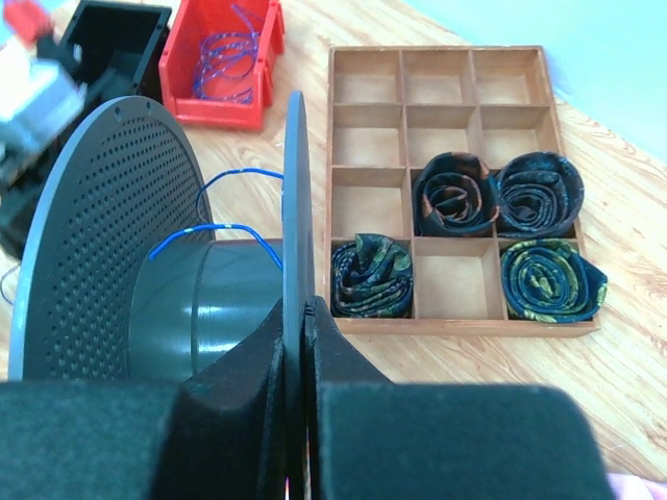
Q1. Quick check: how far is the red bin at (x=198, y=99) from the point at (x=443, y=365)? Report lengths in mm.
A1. Approximately 442 mm

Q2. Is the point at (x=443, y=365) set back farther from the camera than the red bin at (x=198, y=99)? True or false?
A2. False

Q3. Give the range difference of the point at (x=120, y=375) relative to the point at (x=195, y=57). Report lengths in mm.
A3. Approximately -430 mm

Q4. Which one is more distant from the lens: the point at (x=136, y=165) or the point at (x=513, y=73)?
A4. The point at (x=513, y=73)

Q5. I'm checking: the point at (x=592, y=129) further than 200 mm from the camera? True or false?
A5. True

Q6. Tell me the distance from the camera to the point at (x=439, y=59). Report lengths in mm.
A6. Approximately 562 mm

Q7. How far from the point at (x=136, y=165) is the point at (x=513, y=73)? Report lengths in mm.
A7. Approximately 555 mm

